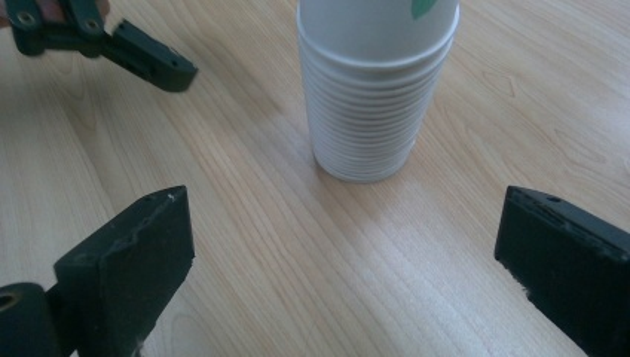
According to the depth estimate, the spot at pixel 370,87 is 138 millimetres from the camera.
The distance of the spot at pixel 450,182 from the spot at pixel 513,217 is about 143 millimetres.
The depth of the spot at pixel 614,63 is 256 millimetres.
